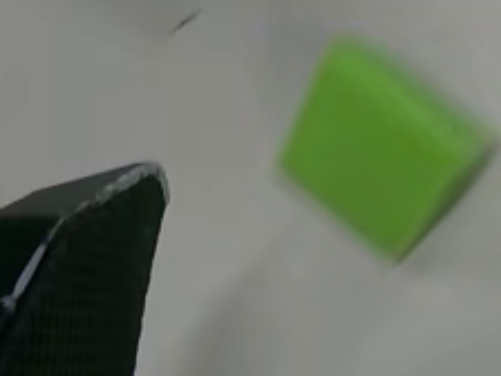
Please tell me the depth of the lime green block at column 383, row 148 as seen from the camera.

0.150 meters.

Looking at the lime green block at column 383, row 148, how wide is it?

0.031 meters.

